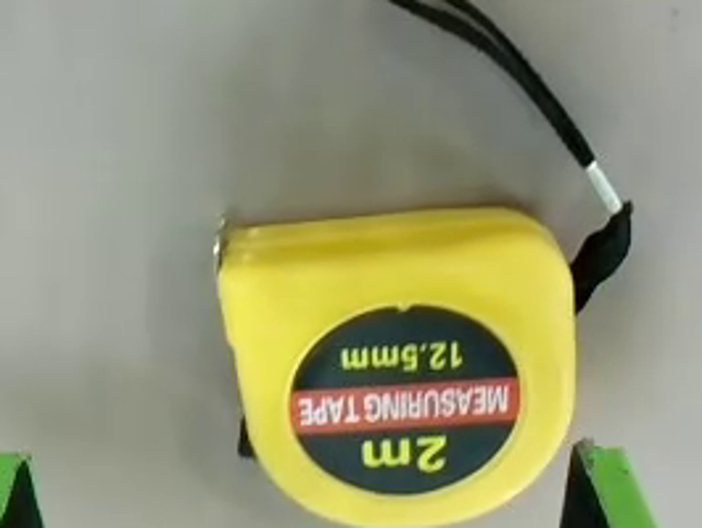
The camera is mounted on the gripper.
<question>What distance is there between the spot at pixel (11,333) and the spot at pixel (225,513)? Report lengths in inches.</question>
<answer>around 2.3 inches</answer>
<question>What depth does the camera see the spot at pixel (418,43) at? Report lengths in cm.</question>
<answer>around 15.7 centimetres</answer>
